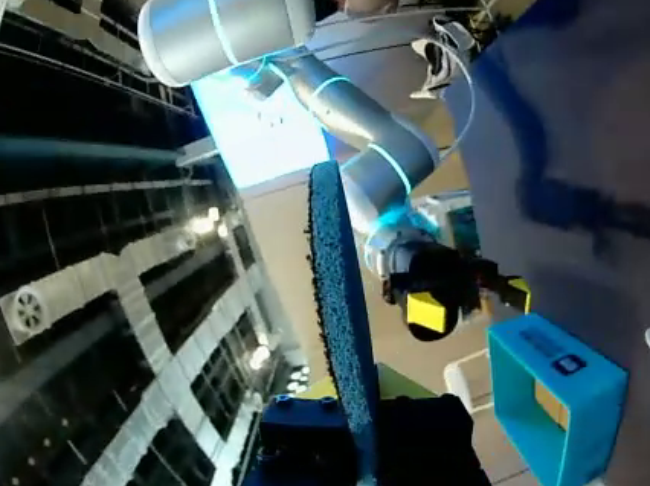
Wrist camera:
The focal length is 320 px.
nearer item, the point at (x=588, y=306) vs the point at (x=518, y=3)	point at (x=588, y=306)
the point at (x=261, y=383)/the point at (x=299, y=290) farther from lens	point at (x=261, y=383)
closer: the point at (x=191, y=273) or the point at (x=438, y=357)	point at (x=438, y=357)
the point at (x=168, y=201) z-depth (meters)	6.70
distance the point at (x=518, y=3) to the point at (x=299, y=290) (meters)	2.52
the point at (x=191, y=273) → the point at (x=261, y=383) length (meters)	3.38
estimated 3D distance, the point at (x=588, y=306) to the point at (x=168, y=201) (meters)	7.53
